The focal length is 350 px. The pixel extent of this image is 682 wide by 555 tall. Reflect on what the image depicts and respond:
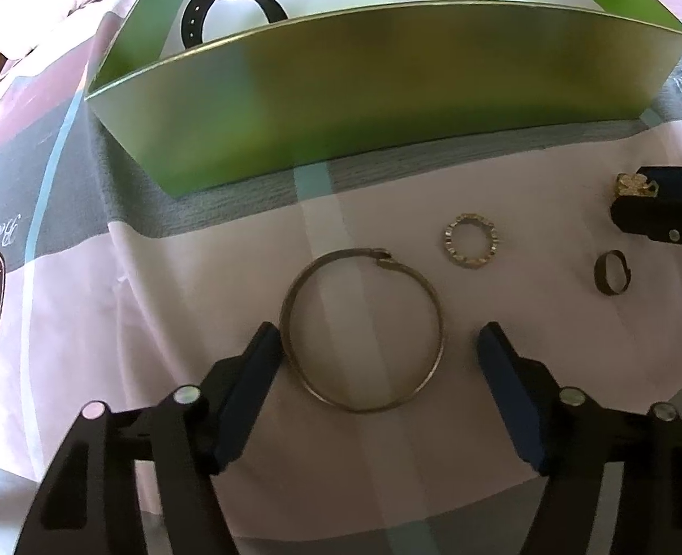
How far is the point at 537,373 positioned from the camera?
0.270 feet

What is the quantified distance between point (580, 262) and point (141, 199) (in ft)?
0.671

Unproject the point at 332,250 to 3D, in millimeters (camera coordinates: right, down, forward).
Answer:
(-3, -10, 134)

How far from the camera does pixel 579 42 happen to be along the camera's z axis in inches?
3.47

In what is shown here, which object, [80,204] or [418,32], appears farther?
[80,204]

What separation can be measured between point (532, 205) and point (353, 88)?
89mm

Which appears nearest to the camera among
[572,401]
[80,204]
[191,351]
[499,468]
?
[572,401]

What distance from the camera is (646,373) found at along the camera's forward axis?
10.1cm

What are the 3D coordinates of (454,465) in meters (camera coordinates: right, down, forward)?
(0.038, 0.067, 0.105)

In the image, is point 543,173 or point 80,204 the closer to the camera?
point 543,173

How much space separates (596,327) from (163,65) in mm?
182

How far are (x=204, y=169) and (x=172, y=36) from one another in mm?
98

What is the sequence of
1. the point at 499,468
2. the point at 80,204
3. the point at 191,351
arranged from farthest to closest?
the point at 80,204 → the point at 191,351 → the point at 499,468

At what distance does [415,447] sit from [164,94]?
0.476 feet

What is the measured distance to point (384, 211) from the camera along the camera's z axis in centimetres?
13.6

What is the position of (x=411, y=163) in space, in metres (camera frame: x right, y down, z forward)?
(0.030, -0.048, 0.141)

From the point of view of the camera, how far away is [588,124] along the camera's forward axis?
13.9 centimetres

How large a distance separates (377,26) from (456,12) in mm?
26

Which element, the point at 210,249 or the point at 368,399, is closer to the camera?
the point at 368,399

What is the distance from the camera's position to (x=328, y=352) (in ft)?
0.402

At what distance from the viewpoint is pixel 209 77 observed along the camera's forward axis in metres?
0.091

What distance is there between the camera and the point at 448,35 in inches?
3.48

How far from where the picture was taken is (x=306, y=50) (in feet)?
0.293
